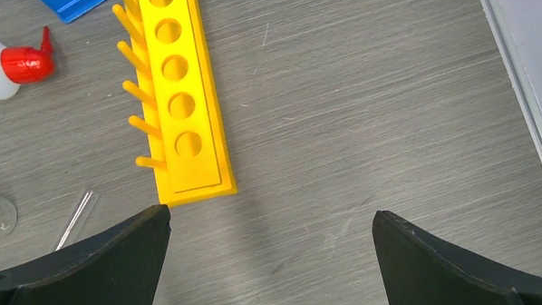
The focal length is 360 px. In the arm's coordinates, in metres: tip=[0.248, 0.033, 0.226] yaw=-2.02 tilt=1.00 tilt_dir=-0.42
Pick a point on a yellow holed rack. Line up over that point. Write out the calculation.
Yellow holed rack: at (160, 17)
Where the gripper would land: (279, 220)
Offset right in the picture ≈ -0.096 m
Offset up in the picture ≈ 0.160 m
Picture right, in the arm's axes = (cos(yaw), sin(yaw)) = (cos(-2.02), sin(-2.02)) = (-0.434, -0.901)
Picture up, in the arm's axes = (-sin(yaw), cos(yaw)) = (0.901, -0.434)
Move = offset right * picture right + offset up * picture up = -0.096 * (-0.434, -0.901) + 0.160 * (0.901, -0.434) = (0.186, 0.017) m
Target = tip + move = (0.248, 0.033) + (0.186, 0.017) = (0.434, 0.050) m
Distance to move = sqrt(0.186^2 + 0.017^2) = 0.187 m
Lined up to begin with (within 0.02 m)? 0.187 >= 0.02, so no
